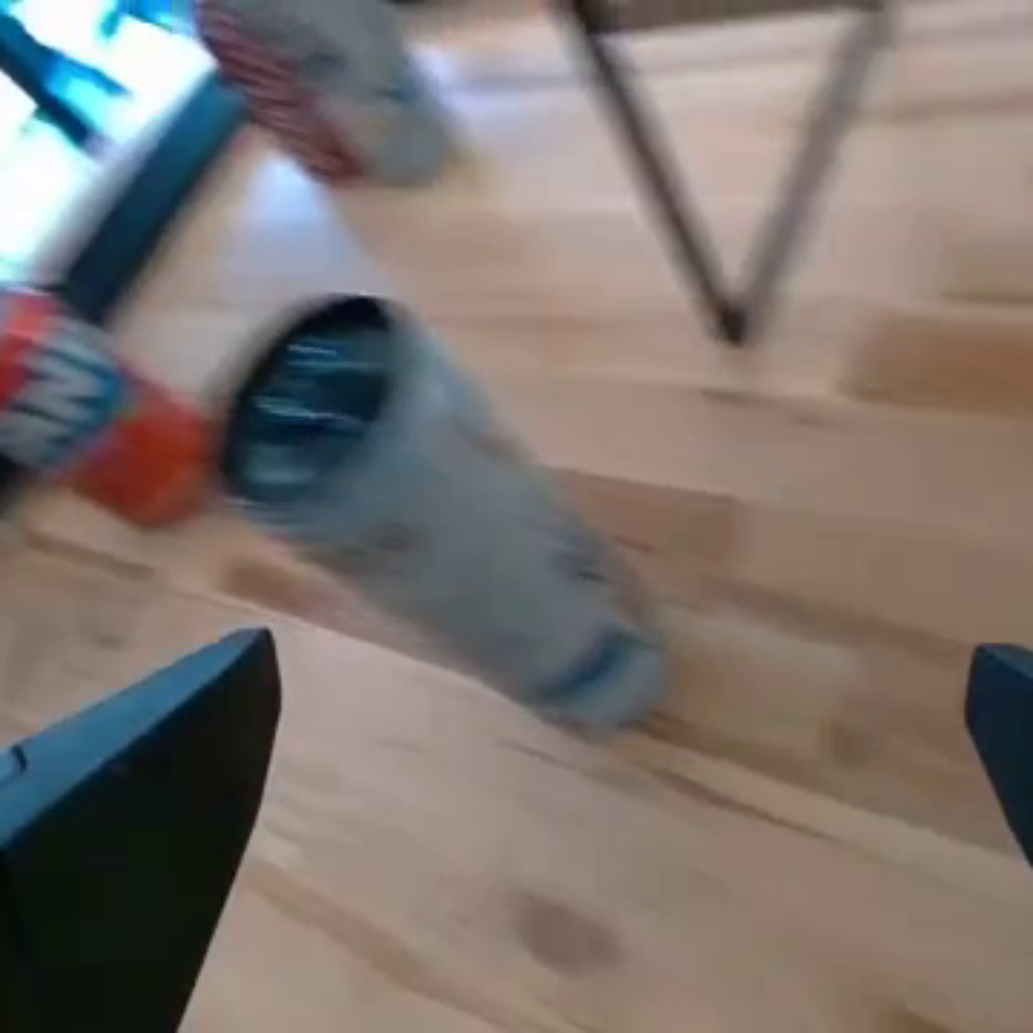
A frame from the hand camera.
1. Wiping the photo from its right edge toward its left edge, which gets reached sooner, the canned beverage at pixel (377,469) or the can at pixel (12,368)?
the canned beverage
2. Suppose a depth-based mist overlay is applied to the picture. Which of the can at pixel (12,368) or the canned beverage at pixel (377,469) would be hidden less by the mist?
the canned beverage
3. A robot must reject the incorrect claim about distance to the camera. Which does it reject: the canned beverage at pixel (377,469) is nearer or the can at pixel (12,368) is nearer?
the can is nearer
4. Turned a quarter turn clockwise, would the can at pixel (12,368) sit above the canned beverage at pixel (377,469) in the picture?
yes
